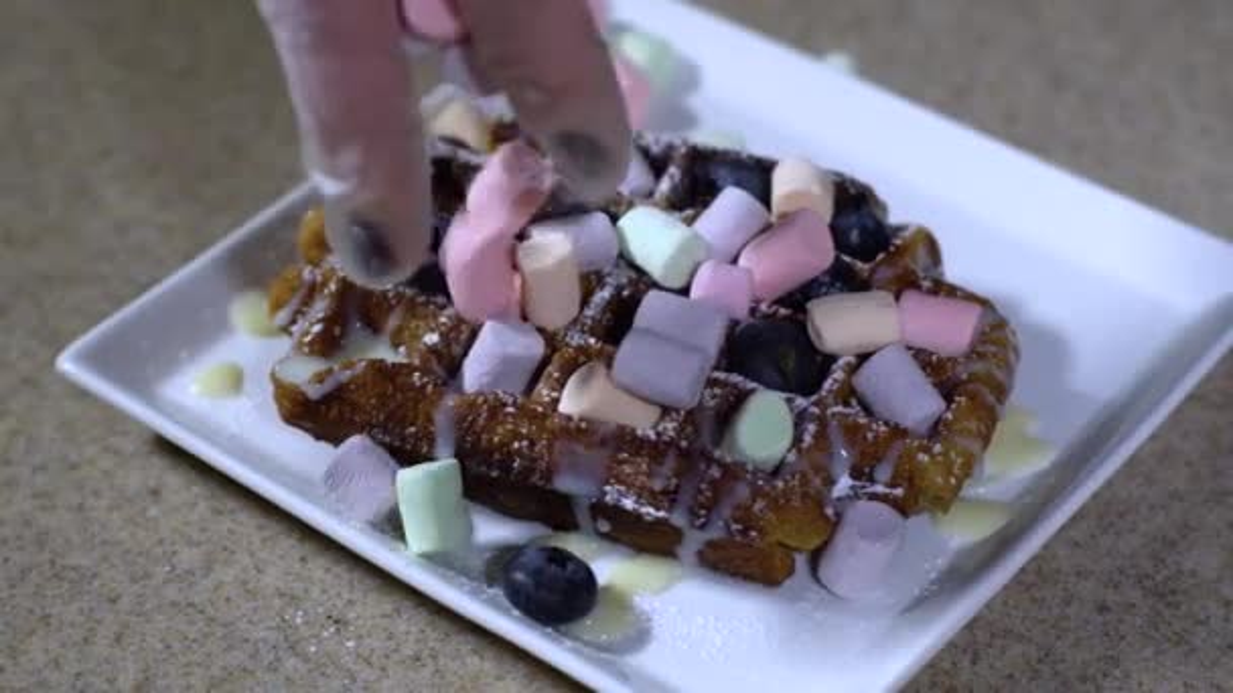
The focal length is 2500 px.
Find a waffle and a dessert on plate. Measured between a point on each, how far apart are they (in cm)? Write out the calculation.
Waffle: pixel (617, 463), depth: about 38.1 cm
Dessert on plate: pixel (651, 361), depth: about 38.4 cm
Difference in the image plane: about 1.6 cm
Depth difference = 38.4 - 38.1 = 0.3 cm
Total distance = sqrt(difference in the image plane^2 + depth difference^2) = sqrt(1.6^2 + 0.3^2) = 1.6 cm
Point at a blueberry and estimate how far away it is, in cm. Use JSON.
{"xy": [777, 355], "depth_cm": 39.3}
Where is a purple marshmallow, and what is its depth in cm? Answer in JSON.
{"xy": [860, 550], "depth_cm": 37.4}
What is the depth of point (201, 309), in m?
0.43
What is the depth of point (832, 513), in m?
0.38
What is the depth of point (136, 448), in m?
0.41
